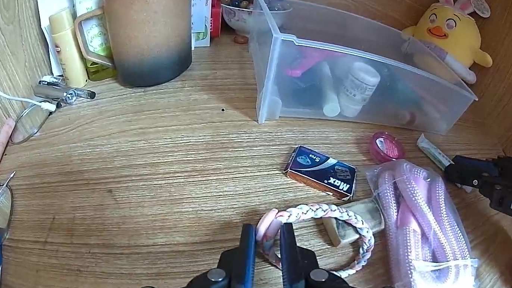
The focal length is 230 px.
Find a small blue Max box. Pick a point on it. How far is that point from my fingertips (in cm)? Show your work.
Where the fingertips would meet: at (268, 232), depth ≈ 13.1 cm
Small blue Max box: at (321, 172), depth ≈ 15.7 cm
Forward = object depth - fingertip depth = 15.7 - 13.1 = 2.6 cm
Right of the fingertips ≈ 3.7 cm
Down from the fingertips ≈ -3.5 cm
Straight-line distance = sqrt(forward^2 + right^2 + down^2) = sqrt(2.6^2 + 3.7^2 + (-3.5)^2) = 5.7 cm
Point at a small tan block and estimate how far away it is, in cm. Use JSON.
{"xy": [349, 229], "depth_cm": 12.9}
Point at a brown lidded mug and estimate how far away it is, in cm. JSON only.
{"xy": [145, 29], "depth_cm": 14.6}
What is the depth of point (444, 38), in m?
0.27
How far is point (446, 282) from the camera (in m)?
0.10
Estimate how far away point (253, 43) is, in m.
0.23
